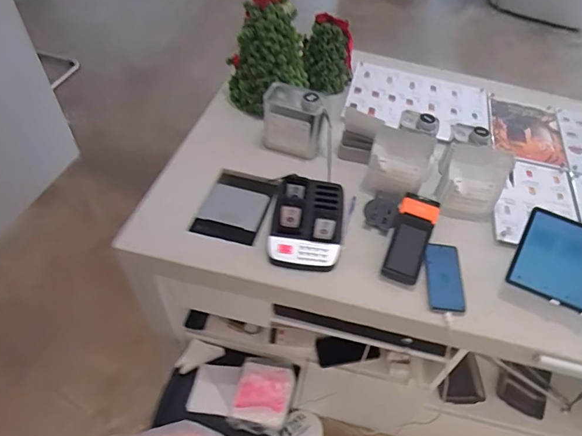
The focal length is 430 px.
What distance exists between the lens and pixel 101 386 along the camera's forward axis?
1.584m

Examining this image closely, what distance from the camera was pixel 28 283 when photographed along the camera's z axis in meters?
1.745

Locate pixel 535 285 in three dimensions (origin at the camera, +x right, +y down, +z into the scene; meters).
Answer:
(0.484, 0.133, 0.794)

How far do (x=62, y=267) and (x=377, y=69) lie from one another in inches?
56.25

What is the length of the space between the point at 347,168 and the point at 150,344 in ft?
3.531

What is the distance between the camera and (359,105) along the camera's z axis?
1184 mm

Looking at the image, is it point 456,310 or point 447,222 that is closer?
point 456,310

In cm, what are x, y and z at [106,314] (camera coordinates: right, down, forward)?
(-69.3, 36.6, 171.8)

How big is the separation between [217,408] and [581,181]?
3.558 ft

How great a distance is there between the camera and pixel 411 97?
123.0 cm

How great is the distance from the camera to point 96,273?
180.3 cm

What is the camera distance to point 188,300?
100.2 cm

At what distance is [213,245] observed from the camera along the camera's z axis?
0.904 metres

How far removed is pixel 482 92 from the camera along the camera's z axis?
1.257 m

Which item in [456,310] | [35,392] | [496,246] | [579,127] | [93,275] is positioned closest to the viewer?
[456,310]

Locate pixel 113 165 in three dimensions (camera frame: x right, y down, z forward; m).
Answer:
(-0.829, -0.254, 2.124)

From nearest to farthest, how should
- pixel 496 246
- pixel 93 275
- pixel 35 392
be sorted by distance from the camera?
1. pixel 496 246
2. pixel 35 392
3. pixel 93 275

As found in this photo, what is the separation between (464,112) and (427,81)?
166 mm

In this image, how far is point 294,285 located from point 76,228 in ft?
4.503

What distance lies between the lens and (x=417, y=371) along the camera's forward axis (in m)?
1.039

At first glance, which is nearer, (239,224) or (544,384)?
(239,224)

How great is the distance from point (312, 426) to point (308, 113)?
3.134ft

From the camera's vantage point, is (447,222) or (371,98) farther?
(371,98)
